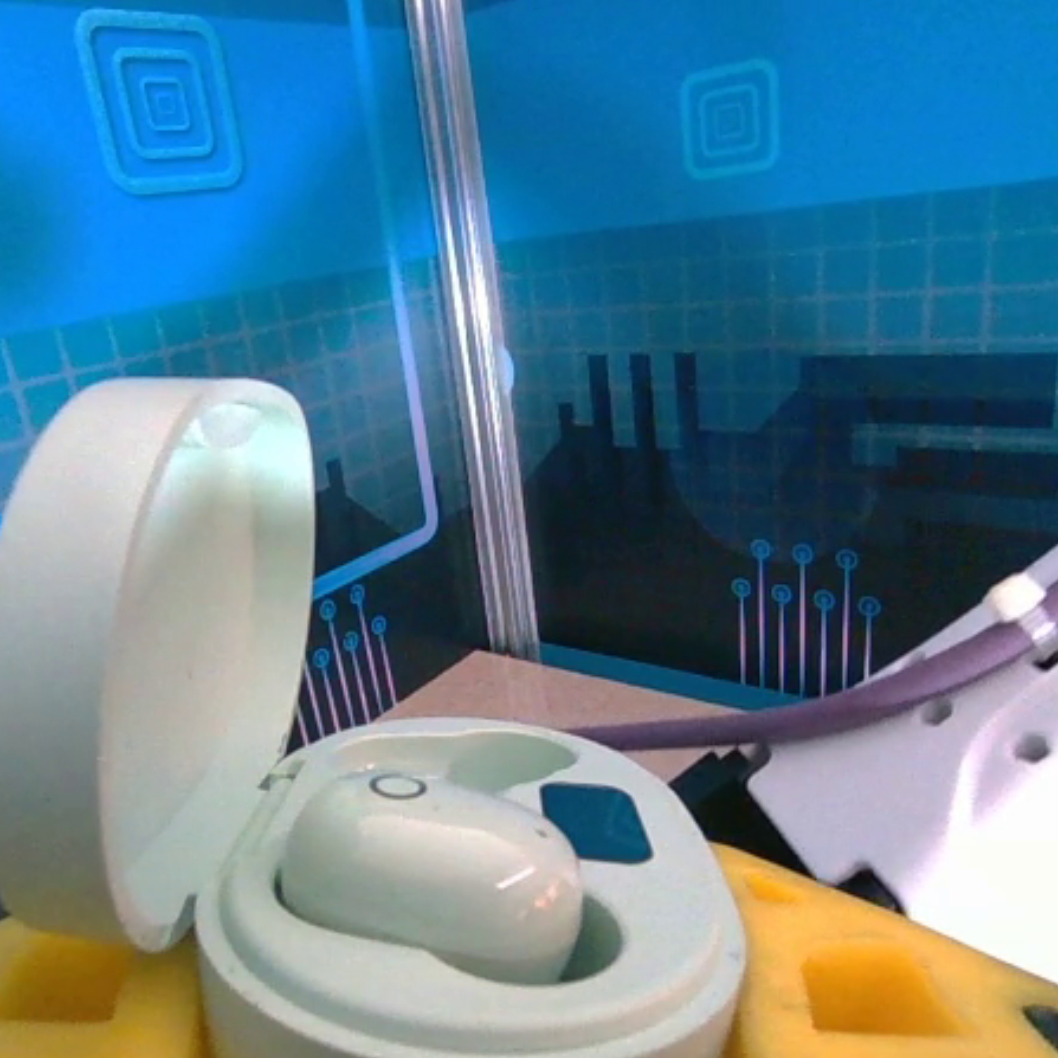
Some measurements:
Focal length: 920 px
Within the frame, could more equal-width items be lined up side by side to the left of the charging case at [95, 678] than to its right?
Options: yes | no
no
Which way, right or left, should you tell someone standing in front of the camera and facing it to turn so the lid is straight ahead?
Options: left | right
right
To move the view from the lid over to the seated earbud at [439, 867], should the frame pan right or left?
Options: left | right
right
